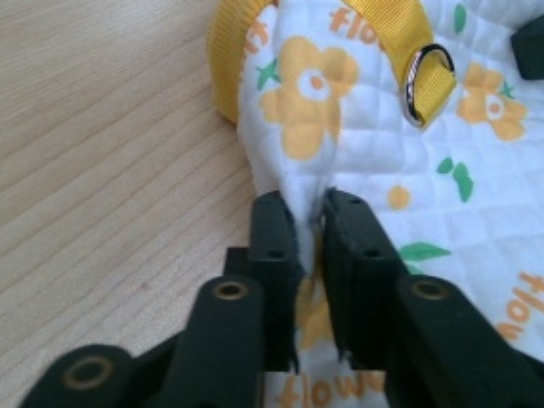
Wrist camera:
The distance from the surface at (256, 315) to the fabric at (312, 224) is 1.4 in.
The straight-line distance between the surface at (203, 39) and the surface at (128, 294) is 4.4 in.
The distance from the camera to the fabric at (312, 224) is 3.7 in.
